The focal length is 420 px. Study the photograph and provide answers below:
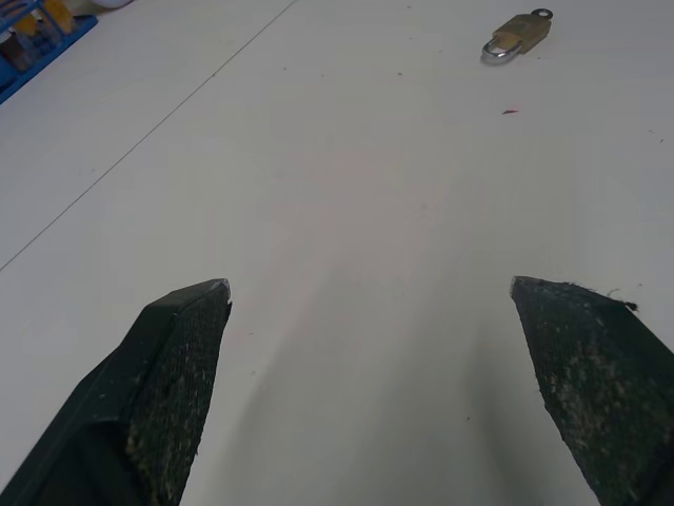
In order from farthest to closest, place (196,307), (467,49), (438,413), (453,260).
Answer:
(467,49) → (453,260) → (438,413) → (196,307)

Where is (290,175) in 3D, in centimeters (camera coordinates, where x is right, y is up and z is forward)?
(-2.5, 4.3, 22.1)

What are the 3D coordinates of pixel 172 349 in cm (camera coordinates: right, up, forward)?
(-2.7, -1.6, 6.9)

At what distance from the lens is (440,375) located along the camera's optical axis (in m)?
0.140

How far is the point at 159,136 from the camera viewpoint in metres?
0.285

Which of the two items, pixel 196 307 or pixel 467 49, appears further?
pixel 467 49

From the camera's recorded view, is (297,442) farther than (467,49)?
No

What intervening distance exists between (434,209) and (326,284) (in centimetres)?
5.8

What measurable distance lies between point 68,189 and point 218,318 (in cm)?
24.2

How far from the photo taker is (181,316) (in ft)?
0.243

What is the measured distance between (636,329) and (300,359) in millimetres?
114

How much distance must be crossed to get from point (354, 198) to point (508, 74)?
0.117 metres

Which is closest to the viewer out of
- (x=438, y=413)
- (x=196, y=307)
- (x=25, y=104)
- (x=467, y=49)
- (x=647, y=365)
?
(x=647, y=365)

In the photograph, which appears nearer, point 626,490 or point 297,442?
point 626,490

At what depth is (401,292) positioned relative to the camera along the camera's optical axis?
164 mm

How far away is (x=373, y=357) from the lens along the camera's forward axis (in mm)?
151

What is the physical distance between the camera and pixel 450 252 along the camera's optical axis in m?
0.168

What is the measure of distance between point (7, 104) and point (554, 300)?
511 millimetres

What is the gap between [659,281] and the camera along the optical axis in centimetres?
14.0

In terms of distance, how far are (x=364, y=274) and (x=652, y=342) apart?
0.115 m

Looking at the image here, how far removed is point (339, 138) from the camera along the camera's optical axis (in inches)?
9.02

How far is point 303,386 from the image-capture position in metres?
0.152

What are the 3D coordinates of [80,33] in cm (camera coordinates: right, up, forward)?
(-27.9, 24.3, 44.5)
